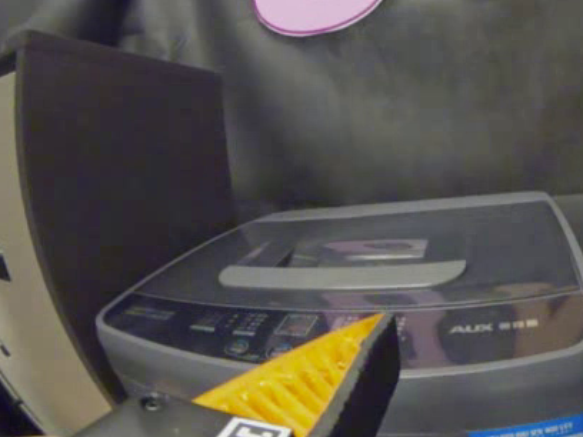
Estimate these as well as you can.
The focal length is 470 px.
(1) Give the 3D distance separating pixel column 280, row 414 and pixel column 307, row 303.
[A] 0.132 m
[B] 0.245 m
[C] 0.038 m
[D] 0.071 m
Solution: B
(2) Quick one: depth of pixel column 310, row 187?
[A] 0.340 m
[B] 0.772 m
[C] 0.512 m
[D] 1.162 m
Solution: B
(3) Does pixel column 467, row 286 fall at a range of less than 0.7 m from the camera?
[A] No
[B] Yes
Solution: B
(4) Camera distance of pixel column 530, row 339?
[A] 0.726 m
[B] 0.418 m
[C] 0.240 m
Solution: C
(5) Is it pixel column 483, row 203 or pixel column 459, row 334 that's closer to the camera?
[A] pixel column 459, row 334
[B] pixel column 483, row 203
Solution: A
